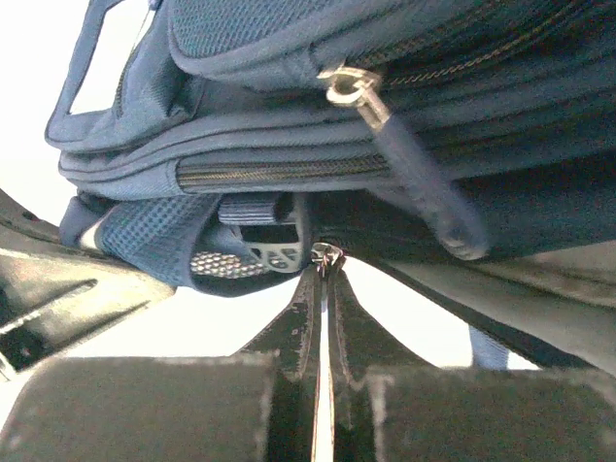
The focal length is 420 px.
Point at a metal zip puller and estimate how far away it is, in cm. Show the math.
Position in the image: (448, 210)
Edge pixels: (338, 68), (484, 255)
Apparent size = sqrt((484 - 338)**2 + (255 - 68)**2) = 237 px
Actual size ~ 4.7 cm
Depth = focal length * actual size / apparent size = 420 * 4.7 / 237 = 8.3 cm
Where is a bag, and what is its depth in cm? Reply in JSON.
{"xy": [519, 178], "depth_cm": 9.0}
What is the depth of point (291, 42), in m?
0.087
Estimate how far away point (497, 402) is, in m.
0.032
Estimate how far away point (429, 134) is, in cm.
8.8
